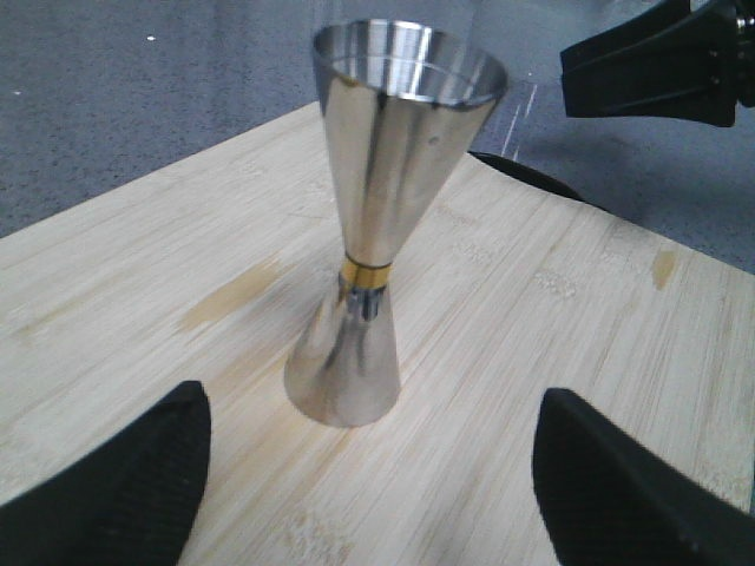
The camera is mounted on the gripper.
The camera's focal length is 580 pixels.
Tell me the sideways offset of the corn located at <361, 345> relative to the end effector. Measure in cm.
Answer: Not visible.
Any jigger in view?
Answer: Yes.
